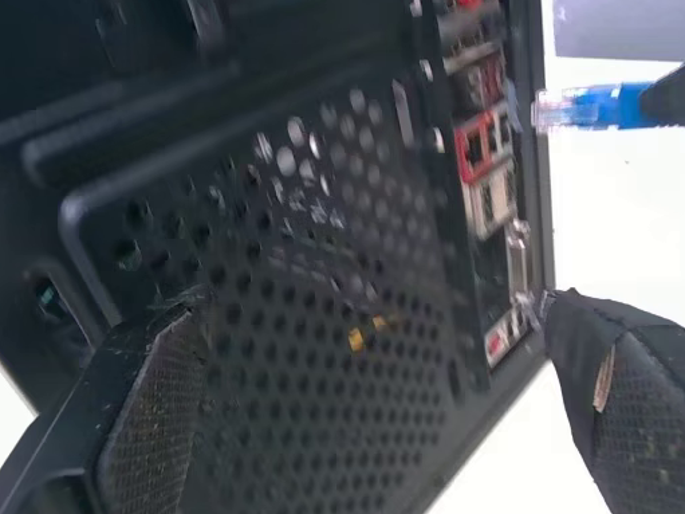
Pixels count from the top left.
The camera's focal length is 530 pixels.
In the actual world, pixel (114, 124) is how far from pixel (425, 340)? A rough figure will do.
approximately 12 cm
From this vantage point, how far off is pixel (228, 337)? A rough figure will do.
approximately 12 cm
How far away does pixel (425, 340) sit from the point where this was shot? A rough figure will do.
approximately 18 cm
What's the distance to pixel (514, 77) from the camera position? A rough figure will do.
approximately 18 cm
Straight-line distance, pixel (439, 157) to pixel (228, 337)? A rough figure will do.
approximately 9 cm
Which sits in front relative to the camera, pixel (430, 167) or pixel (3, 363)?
pixel (3, 363)
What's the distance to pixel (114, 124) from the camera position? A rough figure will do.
approximately 10 cm
